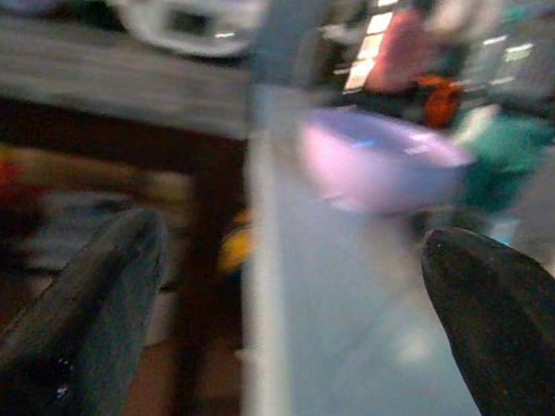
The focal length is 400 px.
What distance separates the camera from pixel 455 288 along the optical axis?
3.43 inches

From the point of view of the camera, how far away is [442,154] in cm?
37.4

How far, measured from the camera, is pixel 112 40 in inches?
32.43

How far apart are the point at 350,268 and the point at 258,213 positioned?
91mm

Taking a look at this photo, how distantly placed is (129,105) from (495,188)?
420 mm

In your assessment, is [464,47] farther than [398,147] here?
Yes

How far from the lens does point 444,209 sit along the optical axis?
315mm

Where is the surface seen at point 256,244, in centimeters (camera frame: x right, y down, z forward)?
(-1.6, 2.8, 29.9)

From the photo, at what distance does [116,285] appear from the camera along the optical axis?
68 mm

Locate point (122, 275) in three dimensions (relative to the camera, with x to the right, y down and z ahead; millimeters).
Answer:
(-28, 12, 71)

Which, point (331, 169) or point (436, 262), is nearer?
point (436, 262)

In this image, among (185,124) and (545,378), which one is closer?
(545,378)

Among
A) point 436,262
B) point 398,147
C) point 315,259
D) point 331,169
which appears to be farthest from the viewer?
point 398,147

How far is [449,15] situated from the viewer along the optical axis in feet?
2.94

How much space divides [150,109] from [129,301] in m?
0.46

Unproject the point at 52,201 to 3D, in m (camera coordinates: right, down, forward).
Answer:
(-0.588, -0.018, 1.012)

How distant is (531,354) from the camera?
0.06 meters

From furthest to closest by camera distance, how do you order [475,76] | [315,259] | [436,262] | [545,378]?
[475,76] → [315,259] → [436,262] → [545,378]

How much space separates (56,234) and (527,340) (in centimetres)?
101.5

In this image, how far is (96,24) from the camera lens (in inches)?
36.38

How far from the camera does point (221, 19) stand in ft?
2.73

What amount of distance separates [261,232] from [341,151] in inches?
3.45
